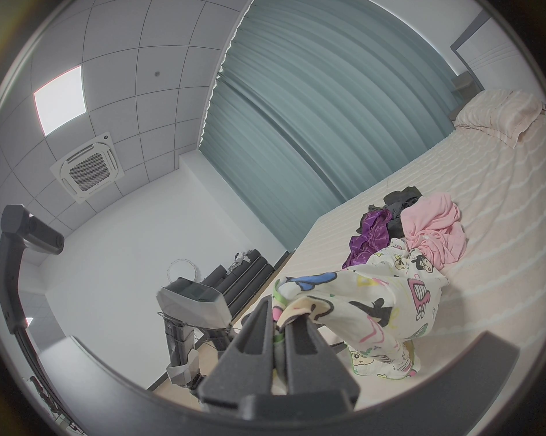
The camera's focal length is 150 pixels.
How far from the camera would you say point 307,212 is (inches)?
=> 82.5 inches
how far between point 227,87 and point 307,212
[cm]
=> 216.4 centimeters
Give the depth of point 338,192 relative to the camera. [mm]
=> 1667 millimeters
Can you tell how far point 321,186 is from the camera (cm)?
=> 174.6 centimeters
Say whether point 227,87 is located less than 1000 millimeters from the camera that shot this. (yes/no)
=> no
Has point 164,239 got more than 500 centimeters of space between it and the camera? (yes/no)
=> no
